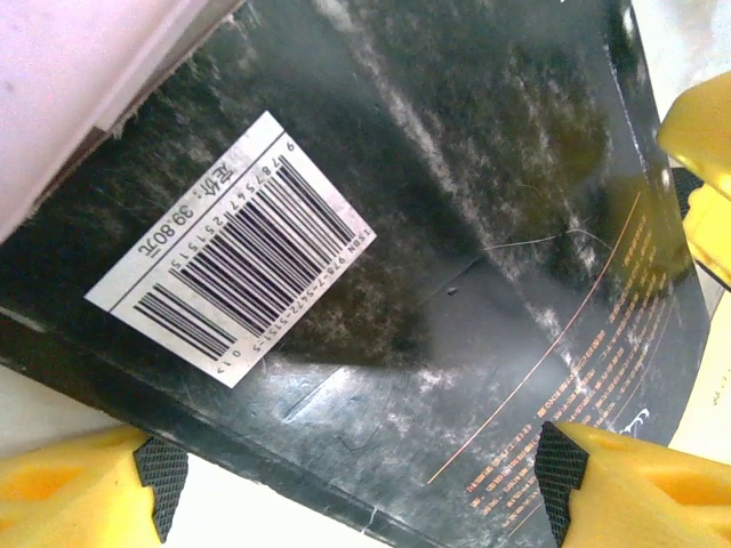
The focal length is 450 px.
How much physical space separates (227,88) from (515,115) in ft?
0.208

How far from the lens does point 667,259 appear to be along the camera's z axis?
0.151 m

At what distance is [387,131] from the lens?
0.082 metres

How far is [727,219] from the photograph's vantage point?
0.154m

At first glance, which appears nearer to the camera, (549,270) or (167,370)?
(167,370)

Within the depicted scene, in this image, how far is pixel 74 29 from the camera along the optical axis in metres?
0.067

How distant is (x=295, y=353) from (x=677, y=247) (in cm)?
14.3

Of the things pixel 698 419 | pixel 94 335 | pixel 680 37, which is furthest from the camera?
pixel 698 419

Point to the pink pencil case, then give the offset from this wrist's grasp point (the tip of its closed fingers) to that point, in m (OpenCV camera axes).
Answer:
(69, 69), offset (-0.045, -0.066, -0.026)

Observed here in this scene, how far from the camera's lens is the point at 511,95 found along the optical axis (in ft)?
0.317

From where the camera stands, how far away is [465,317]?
0.351 feet

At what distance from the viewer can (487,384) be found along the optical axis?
0.118m

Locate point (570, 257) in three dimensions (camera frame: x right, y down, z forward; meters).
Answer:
(0.058, -0.006, 0.121)

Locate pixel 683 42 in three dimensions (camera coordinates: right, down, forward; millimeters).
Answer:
(114, -82, 156)

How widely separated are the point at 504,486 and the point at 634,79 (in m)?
0.122

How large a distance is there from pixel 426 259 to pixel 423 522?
76 mm

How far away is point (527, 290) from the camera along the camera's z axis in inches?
4.52

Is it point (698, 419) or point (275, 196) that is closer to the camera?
point (275, 196)
